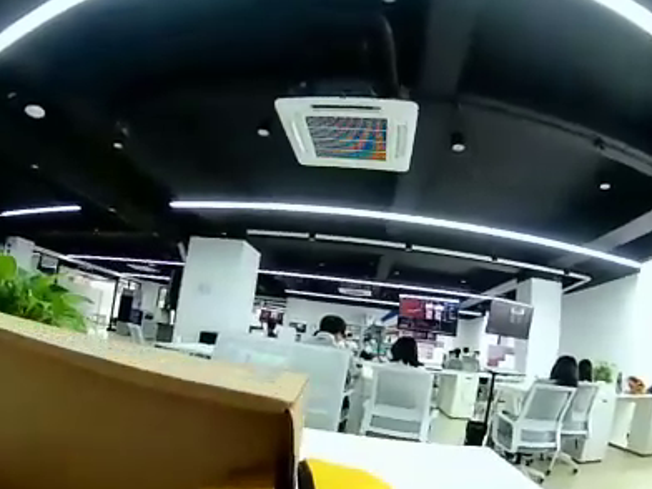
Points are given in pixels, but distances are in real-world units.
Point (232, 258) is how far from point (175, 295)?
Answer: 963 millimeters
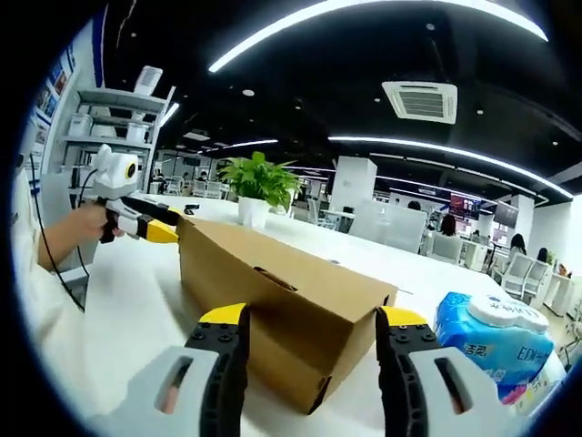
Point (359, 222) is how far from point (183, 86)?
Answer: 3848 millimeters
